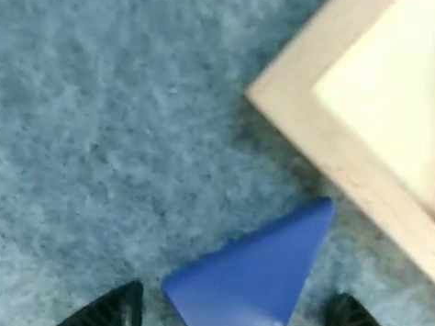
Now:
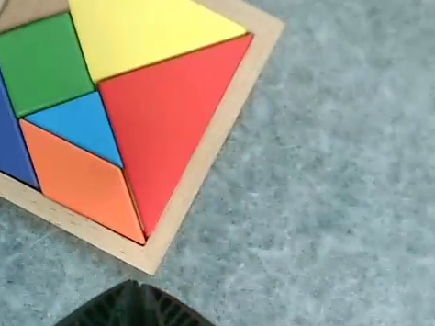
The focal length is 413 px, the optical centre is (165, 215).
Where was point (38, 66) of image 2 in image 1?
out of view
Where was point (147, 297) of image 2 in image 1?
on the gripper
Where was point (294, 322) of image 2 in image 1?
out of view
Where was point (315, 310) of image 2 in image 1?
out of view
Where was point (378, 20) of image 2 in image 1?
out of view
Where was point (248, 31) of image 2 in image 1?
out of view
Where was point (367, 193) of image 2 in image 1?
out of view
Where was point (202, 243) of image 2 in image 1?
out of view
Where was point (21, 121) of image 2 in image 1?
out of view
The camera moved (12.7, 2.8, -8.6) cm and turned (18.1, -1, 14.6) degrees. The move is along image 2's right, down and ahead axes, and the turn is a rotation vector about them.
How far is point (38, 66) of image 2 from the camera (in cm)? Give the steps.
Match in image 1: out of view, so can't triangulate
Depth by eye: about 17.6 cm
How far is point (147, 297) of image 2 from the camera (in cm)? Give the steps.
Match in image 1: it moves with the camera, so can't triangulate
Depth by eye: about 11.8 cm
